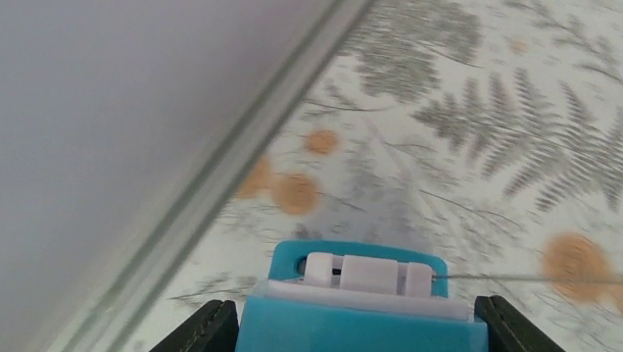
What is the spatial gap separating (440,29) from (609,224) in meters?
0.177

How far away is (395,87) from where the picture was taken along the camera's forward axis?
307 mm

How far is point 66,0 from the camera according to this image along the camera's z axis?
18.0cm

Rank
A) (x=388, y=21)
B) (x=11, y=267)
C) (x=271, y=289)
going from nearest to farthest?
1. (x=271, y=289)
2. (x=11, y=267)
3. (x=388, y=21)

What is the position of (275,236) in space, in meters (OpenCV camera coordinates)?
(-0.022, 0.037, 0.277)

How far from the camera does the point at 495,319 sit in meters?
0.078

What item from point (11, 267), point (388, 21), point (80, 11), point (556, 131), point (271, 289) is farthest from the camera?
point (388, 21)

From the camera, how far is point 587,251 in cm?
25.5

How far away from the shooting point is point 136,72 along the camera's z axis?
0.755 feet

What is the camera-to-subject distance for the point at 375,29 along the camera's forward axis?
0.326 metres

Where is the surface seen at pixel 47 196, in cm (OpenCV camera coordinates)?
(-12.7, 1.0, 22.4)

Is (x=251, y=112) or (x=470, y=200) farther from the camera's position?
(x=251, y=112)

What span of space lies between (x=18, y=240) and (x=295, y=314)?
0.198 m

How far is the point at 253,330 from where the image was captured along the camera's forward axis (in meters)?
0.081

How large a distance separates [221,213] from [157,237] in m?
0.042

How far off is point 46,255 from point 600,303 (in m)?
0.307

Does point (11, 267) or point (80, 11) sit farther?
point (11, 267)

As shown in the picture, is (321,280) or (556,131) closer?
(321,280)

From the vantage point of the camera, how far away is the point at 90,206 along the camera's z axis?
251 mm

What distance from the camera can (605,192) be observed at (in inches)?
10.47

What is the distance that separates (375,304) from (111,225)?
0.755ft

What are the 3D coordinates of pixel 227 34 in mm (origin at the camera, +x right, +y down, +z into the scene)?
(-52, -88, 274)
